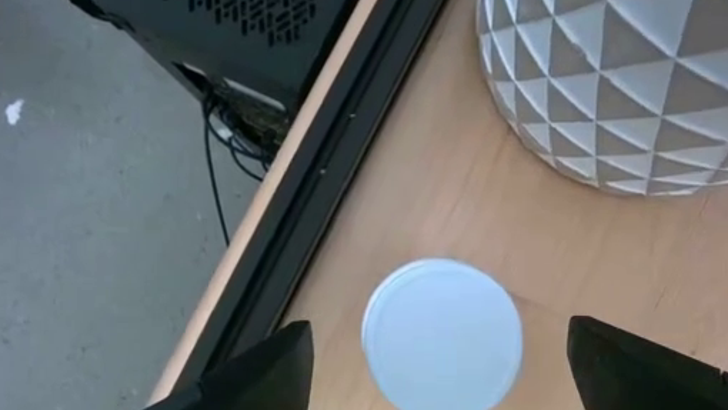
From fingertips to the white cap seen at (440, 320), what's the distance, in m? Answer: That's about 0.011 m.
